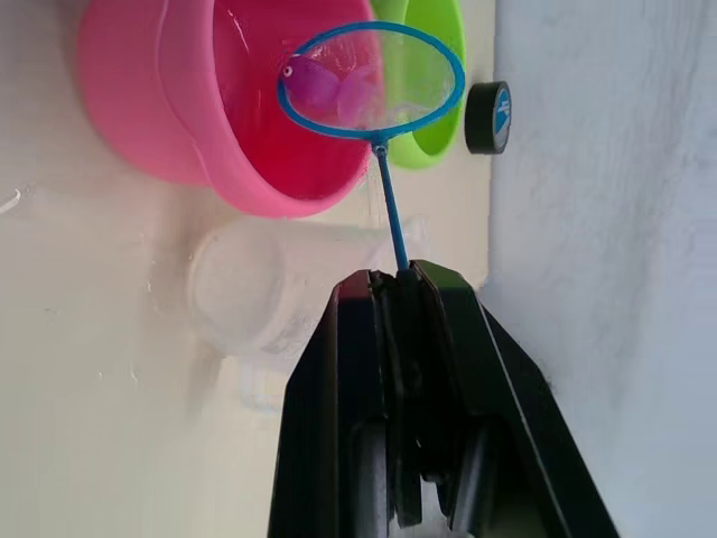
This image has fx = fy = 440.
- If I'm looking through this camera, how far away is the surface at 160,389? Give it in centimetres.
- Approximately 24cm
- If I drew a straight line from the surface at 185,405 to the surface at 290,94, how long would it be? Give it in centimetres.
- Approximately 18cm
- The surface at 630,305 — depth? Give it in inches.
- Approximately 29in
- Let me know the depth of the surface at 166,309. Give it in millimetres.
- Approximately 233mm
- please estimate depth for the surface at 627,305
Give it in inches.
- Approximately 29in
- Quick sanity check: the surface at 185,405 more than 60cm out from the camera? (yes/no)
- No
